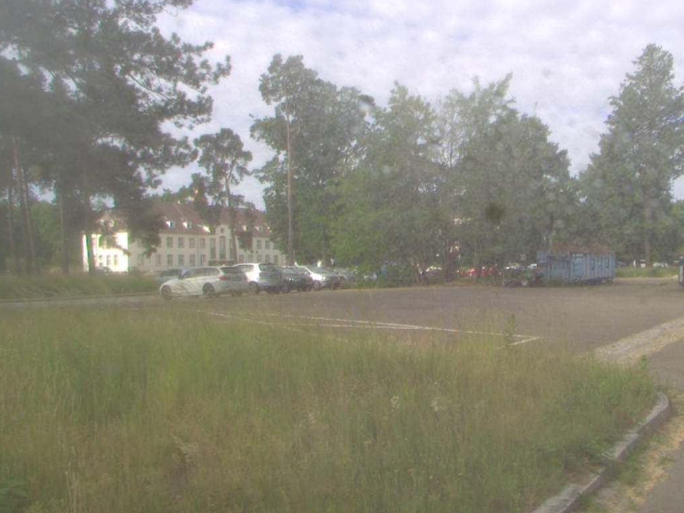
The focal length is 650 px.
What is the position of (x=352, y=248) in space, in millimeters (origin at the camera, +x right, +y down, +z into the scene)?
(652, -404, 35189)

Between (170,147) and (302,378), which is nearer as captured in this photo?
(302,378)

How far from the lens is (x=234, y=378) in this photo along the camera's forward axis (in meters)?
6.14

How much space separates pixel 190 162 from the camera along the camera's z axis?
23876 mm

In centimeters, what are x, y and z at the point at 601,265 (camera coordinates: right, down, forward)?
(1412, 46, 3401)

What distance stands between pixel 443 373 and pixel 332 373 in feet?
3.47

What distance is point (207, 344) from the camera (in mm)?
6905

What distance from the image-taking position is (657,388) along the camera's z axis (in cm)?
675

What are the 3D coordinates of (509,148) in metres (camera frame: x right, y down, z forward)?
(8.84, -5.48, 33.64)

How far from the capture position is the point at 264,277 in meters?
32.5

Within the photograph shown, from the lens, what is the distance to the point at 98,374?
6465 mm

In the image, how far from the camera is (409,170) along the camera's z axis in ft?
121

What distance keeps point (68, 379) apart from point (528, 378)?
4401 mm

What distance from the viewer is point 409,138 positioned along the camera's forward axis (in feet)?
113

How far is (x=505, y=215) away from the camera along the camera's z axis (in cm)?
3437

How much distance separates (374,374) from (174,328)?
202 centimetres

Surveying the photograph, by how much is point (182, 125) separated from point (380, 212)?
1179cm

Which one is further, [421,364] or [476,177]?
[476,177]

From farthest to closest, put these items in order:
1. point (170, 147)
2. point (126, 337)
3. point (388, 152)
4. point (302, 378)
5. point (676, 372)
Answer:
point (388, 152)
point (170, 147)
point (676, 372)
point (126, 337)
point (302, 378)

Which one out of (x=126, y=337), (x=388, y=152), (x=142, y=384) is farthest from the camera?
(x=388, y=152)

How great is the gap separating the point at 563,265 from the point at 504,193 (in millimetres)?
5224

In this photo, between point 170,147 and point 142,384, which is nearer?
point 142,384

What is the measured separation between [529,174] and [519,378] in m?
27.4
